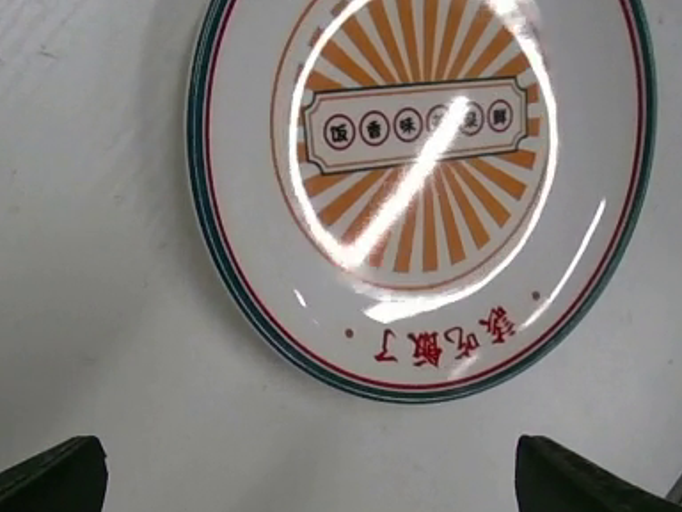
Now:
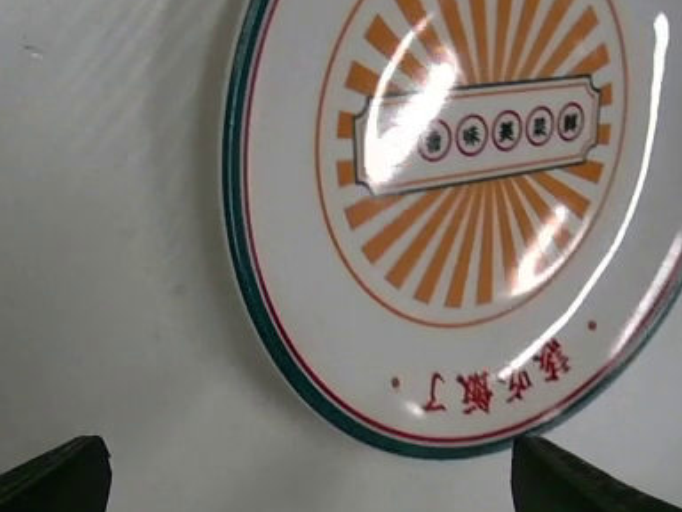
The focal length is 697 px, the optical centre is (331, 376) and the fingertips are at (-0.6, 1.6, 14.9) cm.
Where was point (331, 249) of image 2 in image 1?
[288, 216]
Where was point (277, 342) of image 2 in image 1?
[243, 293]
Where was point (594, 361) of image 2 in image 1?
[538, 327]
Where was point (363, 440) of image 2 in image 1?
[324, 380]
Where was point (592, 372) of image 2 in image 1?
[536, 336]
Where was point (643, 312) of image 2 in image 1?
[583, 284]
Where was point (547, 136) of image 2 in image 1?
[479, 127]
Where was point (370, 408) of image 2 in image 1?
[327, 353]
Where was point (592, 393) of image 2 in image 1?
[537, 354]
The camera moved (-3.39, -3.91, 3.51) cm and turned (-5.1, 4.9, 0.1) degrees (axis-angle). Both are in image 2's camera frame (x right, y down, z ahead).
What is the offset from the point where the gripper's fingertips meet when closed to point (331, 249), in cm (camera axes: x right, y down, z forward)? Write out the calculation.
In image 1: (288, 216)
Lens distortion: small
With the camera's turn undone = (288, 216) rotated by (5.1, -4.9, -0.1) degrees = (225, 147)
Disparity in x = 225 - 331 = -106 px
Pixels from centre = 225 - 331 = -106 px
Depth = (focal length * move right - pixels from centre * move ahead) / disparity = (697 * (-3.39) - (-106) * 3.51) / (-106) = (-2362.83 - (-372.06)) / (-106) = -1990.77 / (-106) = 18.8 cm
Right of the camera = (x - centre x) * depth / focal length = (331 - 331) * 18.8 / 697 = 0.0 cm
Down from the camera = (y - centre y) * depth / focal length = (249 - 376) * 18.8 / 697 = -3.4 cm
Offset = (right, down, depth) - fingertips = (0.0, -3.4, 18.8) - (-0.6, 1.6, 14.9) = (0.6, -5.0, 3.9) cm
Is that point where the fingertips would close? no
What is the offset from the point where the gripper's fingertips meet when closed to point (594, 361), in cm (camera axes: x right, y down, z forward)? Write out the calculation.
In image 1: (538, 327)
Lens distortion: small
With the camera's turn undone = (538, 327) rotated by (5.1, -4.9, -0.1) degrees = (476, 265)
Disparity in x = 476 - 594 = -118 px
Pixels from centre = 476 - 331 = 145 px
Depth = (focal length * move right - pixels from centre * move ahead) / disparity = (697 * (-3.39) - 145 * 3.51) / (-118) = (-2362.83 - 508.95) / (-118) = -2871.78 / (-118) = 24.3 cm
Right of the camera = (x - centre x) * depth / focal length = (594 - 331) * 24.3 / 697 = 9.2 cm
Down from the camera = (y - centre y) * depth / focal length = (361 - 376) * 24.3 / 697 = -0.5 cm
Offset = (right, down, depth) - fingertips = (9.2, -0.5, 24.3) - (-0.6, 1.6, 14.9) = (9.8, -2.1, 9.4) cm
Is that point where the fingertips would close? no
